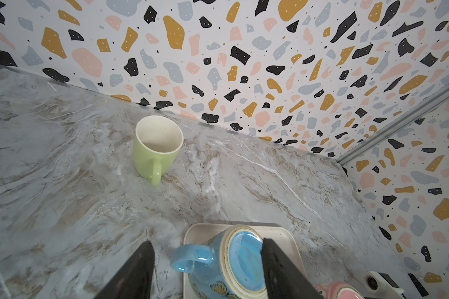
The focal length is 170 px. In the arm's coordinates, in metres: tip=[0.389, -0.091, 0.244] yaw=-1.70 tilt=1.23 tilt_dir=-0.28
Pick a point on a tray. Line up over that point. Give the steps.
Tray: pixel (199, 232)
Going straight down, the gripper lands at: (143, 296)
Error right in the picture ≈ 0.083 m
Error up in the picture ≈ 0.092 m
Picture right, in the arm's axes = (cos(yaw), sin(yaw)) = (cos(-1.70), sin(-1.70)) = (-0.129, -0.992)
Picture up, in the arm's axes = (-sin(yaw), cos(yaw)) = (0.992, -0.129)
Move = error right · picture right + error up · picture up = 0.083 · (-0.129, -0.992) + 0.092 · (0.992, -0.129) = (0.081, -0.094) m
Goal = tip + move = (0.389, -0.091) + (0.081, -0.094) = (0.470, -0.185) m
Length of the move = √(0.081² + (-0.094)²) = 0.124 m
Already lined up (within 0.02 m)? 0.124 ≥ 0.02, so no
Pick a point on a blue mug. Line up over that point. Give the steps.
Blue mug: pixel (222, 265)
Going straight down, the gripper lands at: (143, 296)
Error right in the picture ≈ 0.072 m
Error up in the picture ≈ 0.021 m
Picture right, in the arm's axes = (cos(yaw), sin(yaw)) = (cos(-1.70), sin(-1.70)) = (-0.129, -0.992)
Picture up, in the arm's axes = (-sin(yaw), cos(yaw)) = (0.992, -0.129)
Move = error right · picture right + error up · picture up = 0.072 · (-0.129, -0.992) + 0.021 · (0.992, -0.129) = (0.012, -0.074) m
Goal = tip + move = (0.389, -0.091) + (0.012, -0.074) = (0.401, -0.165) m
Length of the move = √(0.012² + (-0.074)²) = 0.075 m
Already lined up (within 0.02 m)? 0.075 ≥ 0.02, so no
